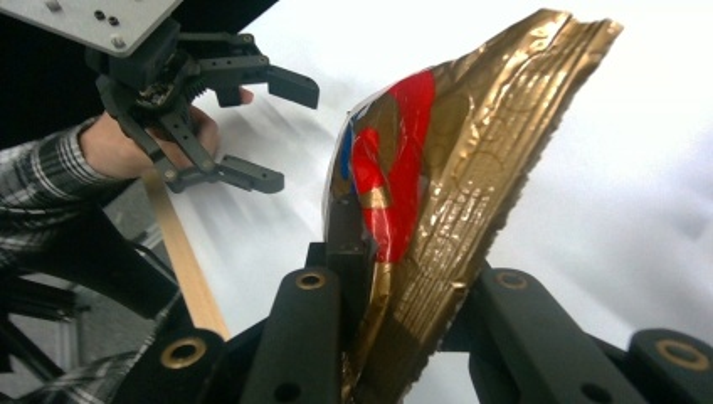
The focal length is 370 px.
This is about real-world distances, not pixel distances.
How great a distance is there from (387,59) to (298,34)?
0.123 metres

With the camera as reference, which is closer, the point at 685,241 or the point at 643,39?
the point at 685,241

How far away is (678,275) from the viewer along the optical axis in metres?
0.168

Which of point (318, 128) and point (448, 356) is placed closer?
point (448, 356)

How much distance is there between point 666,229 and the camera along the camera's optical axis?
0.178m

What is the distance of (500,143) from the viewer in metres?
0.061

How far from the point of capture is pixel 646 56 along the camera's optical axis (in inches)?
8.89

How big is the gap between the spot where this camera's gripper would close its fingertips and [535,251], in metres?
0.124

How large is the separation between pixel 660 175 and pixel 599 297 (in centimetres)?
7.5

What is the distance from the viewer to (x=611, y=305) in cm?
17.3

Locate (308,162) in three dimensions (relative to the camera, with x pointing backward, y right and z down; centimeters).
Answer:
(-29.2, -3.8, -3.1)

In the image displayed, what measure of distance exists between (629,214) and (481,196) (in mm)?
174

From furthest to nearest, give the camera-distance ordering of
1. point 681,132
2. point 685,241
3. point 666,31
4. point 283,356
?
point 666,31, point 681,132, point 685,241, point 283,356

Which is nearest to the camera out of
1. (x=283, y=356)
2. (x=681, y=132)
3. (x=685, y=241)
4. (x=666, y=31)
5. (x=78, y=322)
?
(x=283, y=356)

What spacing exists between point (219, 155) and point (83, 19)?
0.505 ft

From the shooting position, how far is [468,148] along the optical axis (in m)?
0.063

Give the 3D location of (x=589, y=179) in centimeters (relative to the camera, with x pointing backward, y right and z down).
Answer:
(-20.4, 13.1, -1.2)

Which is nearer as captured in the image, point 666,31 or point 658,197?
point 658,197

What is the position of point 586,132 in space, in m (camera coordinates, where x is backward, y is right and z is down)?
(-0.218, 0.138, -0.042)

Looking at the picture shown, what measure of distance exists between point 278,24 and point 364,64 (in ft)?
0.477

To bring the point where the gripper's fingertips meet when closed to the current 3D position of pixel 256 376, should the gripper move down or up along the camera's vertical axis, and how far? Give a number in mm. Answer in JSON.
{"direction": "down", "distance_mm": 17}

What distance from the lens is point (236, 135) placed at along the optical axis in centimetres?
34.2

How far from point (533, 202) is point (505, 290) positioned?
15.6cm

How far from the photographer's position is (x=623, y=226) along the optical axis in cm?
18.6

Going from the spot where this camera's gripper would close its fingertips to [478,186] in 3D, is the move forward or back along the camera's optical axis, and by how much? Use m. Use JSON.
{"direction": "back", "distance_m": 0.050}

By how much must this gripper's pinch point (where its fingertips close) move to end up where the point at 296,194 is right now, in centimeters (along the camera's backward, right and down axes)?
(-16.9, -5.4, -1.2)

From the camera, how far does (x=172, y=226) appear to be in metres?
0.317
